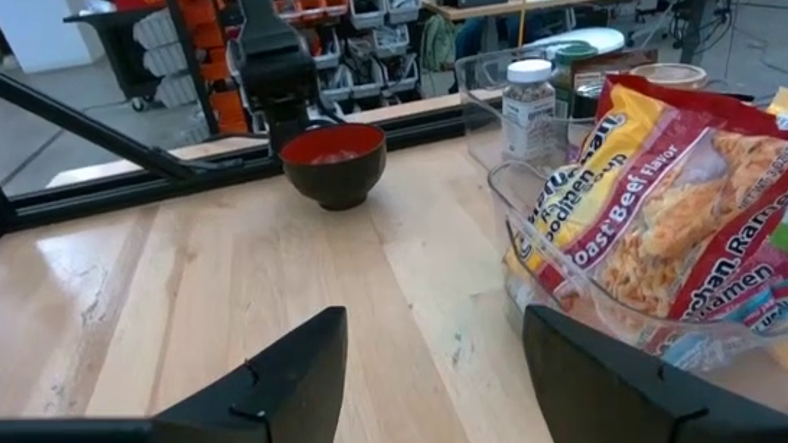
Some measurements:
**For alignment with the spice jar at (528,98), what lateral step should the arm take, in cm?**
About 13.2 centimetres to the right.

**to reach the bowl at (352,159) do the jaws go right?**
No

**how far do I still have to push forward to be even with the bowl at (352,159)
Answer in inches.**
14.1 inches more.

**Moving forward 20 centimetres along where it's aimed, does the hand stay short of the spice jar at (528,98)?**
Yes

